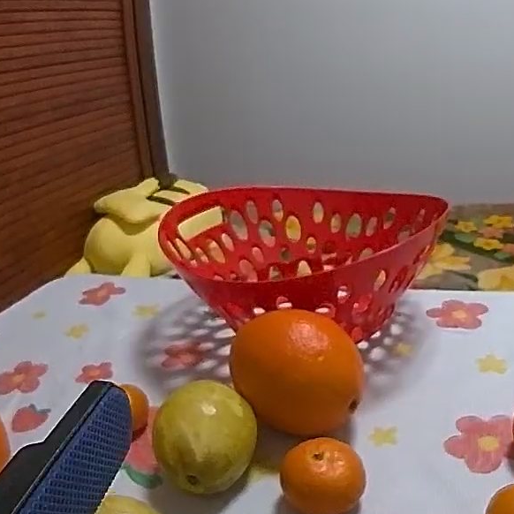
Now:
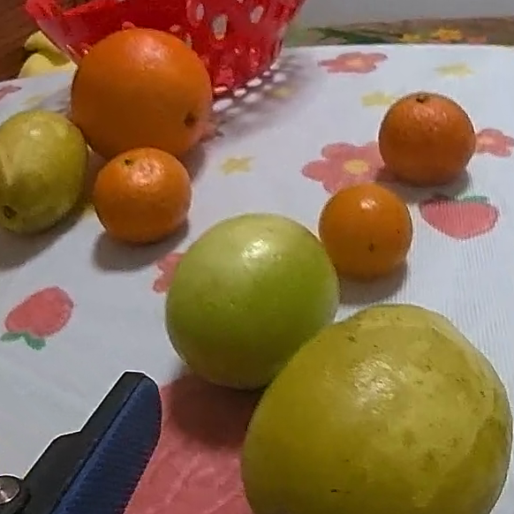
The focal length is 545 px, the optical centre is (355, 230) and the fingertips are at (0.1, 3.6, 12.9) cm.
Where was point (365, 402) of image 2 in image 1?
out of view
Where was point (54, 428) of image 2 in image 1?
out of view
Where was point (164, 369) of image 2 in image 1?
out of view
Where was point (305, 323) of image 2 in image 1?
out of view
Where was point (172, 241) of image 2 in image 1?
out of view
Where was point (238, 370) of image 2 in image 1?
out of view
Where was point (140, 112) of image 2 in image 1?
[310, 398]
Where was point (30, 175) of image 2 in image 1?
[217, 454]
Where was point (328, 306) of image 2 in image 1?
out of view
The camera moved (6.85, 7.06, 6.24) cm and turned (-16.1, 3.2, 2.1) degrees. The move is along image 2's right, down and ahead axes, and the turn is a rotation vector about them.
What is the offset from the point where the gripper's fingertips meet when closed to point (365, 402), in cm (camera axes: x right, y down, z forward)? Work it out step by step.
Same point in image 1: out of view, so can't triangulate
Depth by eye ≈ 9.9 cm
Right of the camera = (x - centre x) * depth / focal length = (365 - 355) * 9.9 / 545 = 0.2 cm
Down from the camera = (y - centre y) * depth / focal length = (402 - 230) * 9.9 / 545 = 3.1 cm
From the fingertips = (right, down, depth) - fingertips = (0.2, 3.1, 9.9) - (0.1, 3.6, 12.9) = (0.1, -0.5, -3.0) cm
Is that point where the fingertips would close? maybe
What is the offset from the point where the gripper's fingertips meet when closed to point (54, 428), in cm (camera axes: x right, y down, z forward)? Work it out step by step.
Same point in image 1: out of view, so can't triangulate
Depth by eye ≈ 15.7 cm
Right of the camera ≈ -10.3 cm
Down from the camera ≈ 6.8 cm
From the fingertips = (right, down, depth) - fingertips = (-10.3, 6.8, 15.7) - (0.1, 3.6, 12.9) = (-10.4, 3.2, 2.8) cm
Is that point where the fingertips would close? no
